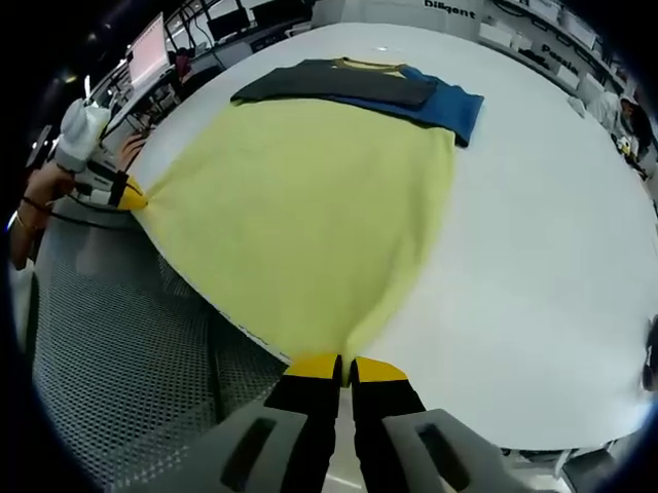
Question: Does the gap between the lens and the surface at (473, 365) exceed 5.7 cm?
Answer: Yes

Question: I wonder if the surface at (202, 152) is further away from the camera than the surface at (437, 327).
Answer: Yes

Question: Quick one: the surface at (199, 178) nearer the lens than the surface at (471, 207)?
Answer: No

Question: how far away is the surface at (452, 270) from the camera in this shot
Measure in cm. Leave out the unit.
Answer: 13.0

